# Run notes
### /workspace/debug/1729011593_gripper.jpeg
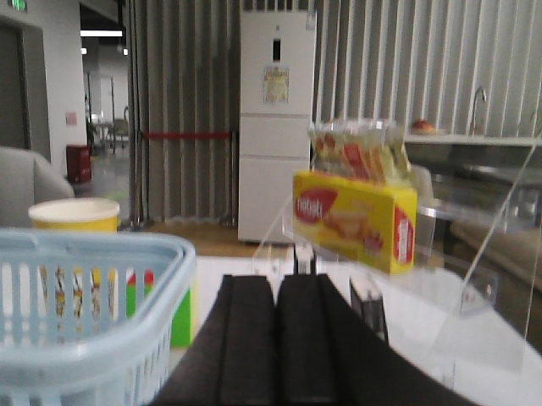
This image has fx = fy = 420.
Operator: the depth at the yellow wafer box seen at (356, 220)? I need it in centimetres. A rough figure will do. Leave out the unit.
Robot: 50
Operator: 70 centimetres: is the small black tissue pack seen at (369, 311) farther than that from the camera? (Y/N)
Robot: N
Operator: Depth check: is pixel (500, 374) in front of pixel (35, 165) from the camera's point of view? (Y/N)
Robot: Y
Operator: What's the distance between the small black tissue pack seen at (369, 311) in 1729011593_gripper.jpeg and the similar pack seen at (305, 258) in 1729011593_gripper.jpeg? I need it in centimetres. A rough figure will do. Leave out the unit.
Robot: 12
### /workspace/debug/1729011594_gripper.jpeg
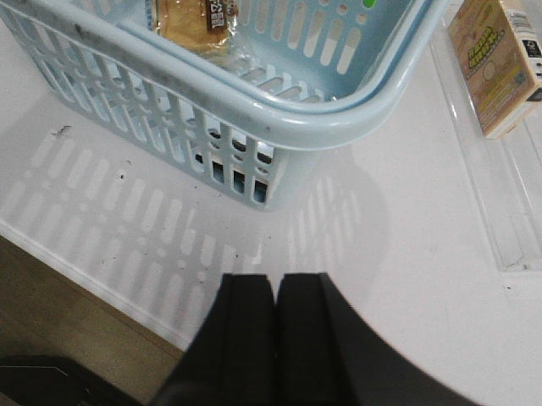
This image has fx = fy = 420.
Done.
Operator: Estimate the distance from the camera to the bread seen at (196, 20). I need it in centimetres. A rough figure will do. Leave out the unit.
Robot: 39
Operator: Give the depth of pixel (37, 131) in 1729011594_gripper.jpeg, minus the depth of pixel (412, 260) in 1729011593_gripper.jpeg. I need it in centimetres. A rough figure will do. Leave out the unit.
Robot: -9
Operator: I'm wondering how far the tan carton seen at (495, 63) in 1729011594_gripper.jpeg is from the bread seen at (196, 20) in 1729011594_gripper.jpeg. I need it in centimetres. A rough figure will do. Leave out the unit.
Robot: 29
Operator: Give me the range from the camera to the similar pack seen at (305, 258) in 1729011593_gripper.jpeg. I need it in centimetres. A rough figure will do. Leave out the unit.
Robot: 51
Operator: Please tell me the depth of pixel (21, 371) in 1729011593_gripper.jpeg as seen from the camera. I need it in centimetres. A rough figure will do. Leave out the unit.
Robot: 23
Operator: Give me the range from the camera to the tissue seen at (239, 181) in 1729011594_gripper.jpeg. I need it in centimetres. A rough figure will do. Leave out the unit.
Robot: 34
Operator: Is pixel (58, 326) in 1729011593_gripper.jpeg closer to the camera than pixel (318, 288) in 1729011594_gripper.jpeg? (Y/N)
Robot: N
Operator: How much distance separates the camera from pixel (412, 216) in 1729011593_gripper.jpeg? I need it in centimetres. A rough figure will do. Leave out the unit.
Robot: 46
